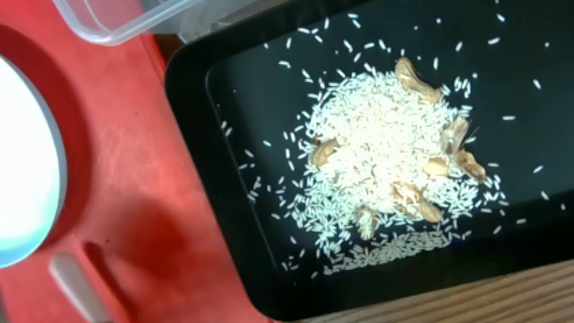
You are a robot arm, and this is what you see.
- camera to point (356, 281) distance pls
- Around 30 cm.
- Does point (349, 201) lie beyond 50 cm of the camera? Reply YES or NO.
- NO.
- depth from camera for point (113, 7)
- Around 24 cm.
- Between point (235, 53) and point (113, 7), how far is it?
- Around 8 cm.
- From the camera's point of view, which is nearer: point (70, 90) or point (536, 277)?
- Point (536, 277).
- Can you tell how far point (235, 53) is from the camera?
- Around 29 cm.
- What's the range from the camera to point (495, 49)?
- Around 26 cm.
